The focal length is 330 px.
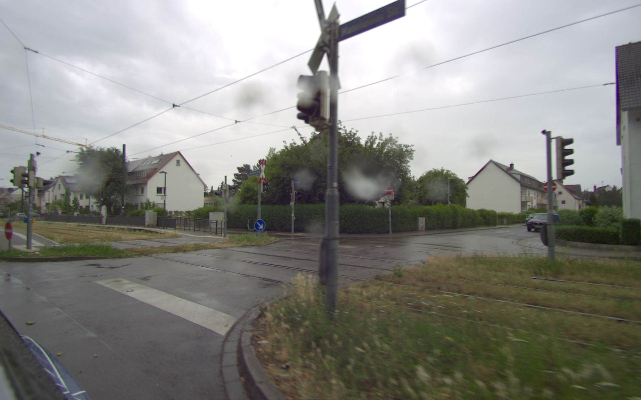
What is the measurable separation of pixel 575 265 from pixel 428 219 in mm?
19133

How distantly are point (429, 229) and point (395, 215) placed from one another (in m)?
5.24

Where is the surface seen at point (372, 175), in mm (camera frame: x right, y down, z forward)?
(4868, -1970, 28693)

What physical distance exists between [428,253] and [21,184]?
15472 mm

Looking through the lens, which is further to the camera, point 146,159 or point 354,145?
point 146,159

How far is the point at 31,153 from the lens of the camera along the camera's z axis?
1330cm

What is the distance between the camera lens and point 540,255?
370 inches

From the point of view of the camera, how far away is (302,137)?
25.0m

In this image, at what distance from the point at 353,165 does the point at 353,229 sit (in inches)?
180

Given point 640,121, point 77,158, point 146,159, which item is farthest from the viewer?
point 146,159

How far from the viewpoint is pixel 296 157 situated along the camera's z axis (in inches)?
928

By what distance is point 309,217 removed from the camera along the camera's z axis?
24748 millimetres

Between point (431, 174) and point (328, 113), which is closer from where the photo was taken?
point (328, 113)

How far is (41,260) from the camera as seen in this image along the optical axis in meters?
9.91

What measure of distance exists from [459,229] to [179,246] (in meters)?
25.4

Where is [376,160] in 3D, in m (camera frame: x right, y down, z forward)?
(5.24, -3.20, 28.68)

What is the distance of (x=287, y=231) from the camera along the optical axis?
2680cm

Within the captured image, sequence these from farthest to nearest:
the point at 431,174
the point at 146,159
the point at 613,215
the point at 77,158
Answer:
the point at 146,159 > the point at 77,158 > the point at 431,174 > the point at 613,215

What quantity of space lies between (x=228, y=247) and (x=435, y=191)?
28902 millimetres

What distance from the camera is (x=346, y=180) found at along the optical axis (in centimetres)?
2351

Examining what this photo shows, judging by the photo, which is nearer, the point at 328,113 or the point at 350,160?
the point at 328,113

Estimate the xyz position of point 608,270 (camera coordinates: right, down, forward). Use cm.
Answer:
(682, 163, 775)

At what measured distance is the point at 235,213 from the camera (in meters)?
30.9
